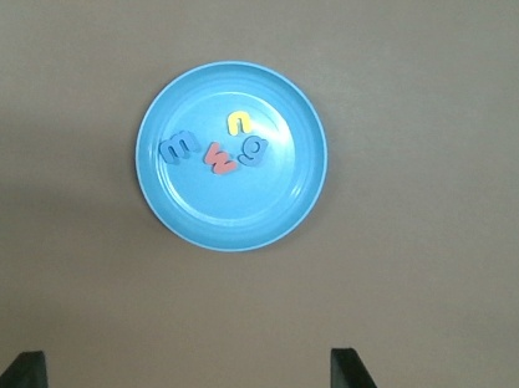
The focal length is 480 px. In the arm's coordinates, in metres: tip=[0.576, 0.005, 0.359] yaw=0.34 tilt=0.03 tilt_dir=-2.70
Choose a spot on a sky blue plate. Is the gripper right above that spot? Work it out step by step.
Sky blue plate: at (234, 182)
Spot straight below the gripper: (220, 196)
Offset right in the picture: about 0.016 m
Offset up in the picture: about 0.016 m
Picture right, in the arm's axes = (cos(yaw), sin(yaw)) = (cos(0.34), sin(0.34)) = (0.943, 0.333)
Picture up, in the arm's axes = (-sin(yaw), cos(yaw)) = (-0.333, 0.943)
Move = offset right * picture right + offset up * picture up = 0.016 * (0.943, 0.333) + 0.016 * (-0.333, 0.943) = (0.010, 0.020) m
Target = tip + move = (0.576, 0.005) + (0.010, 0.020) = (0.586, 0.025) m
Distance to move = sqrt(0.010^2 + 0.020^2) = 0.022 m
Lined up (within 0.02 m)? 0.022 >= 0.02, so no
